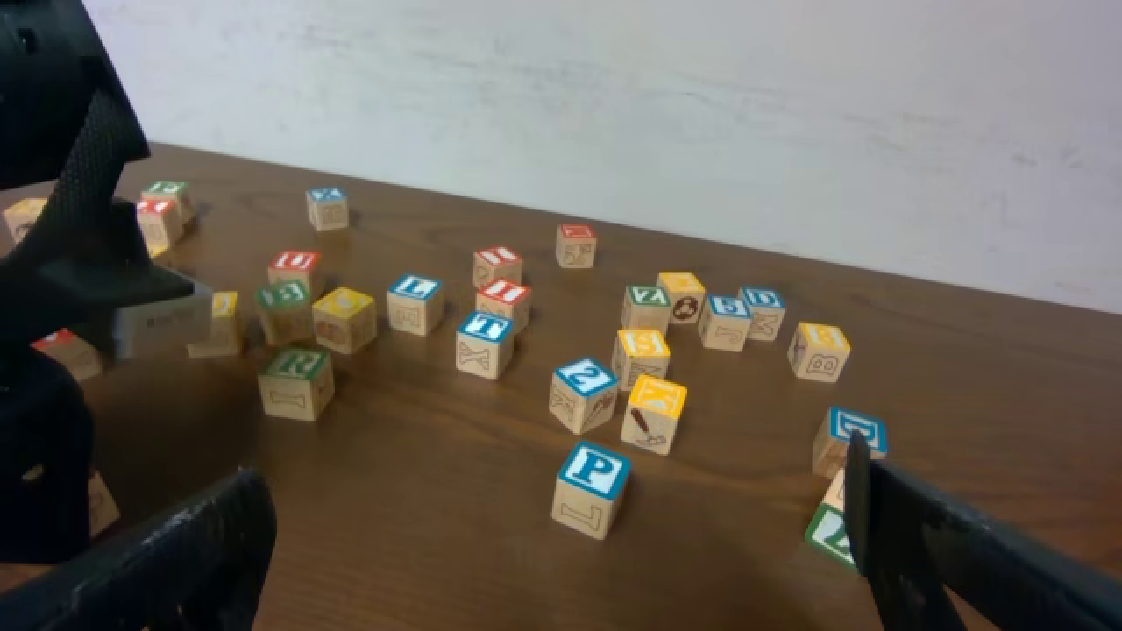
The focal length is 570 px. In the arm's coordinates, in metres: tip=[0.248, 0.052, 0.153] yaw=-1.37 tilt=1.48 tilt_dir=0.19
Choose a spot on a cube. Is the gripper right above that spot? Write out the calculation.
Cube: pixel (593, 470)
Spot straight below the gripper: below the picture
Gap right in the picture ≈ 0.028 m
Gap up in the picture ≈ 0.138 m
Picture right, in the arm's axes = (cos(yaw), sin(yaw)) = (cos(-1.37), sin(-1.37)) = (0.199, -0.980)
Picture up, in the arm's axes = (-sin(yaw), cos(yaw)) = (0.980, 0.199)
Move = gap right · picture right + gap up · picture up = 0.028 · (0.199, -0.980) + 0.138 · (0.980, 0.199) = (0.141, 0.000) m
Target = tip + move = (0.248, 0.052) + (0.141, 0.000) = (0.389, 0.052) m
Length of the move = √(0.141² + 0.000²) = 0.141 m
Lined up (within 0.02 m)? 0.141 ≥ 0.02, so no
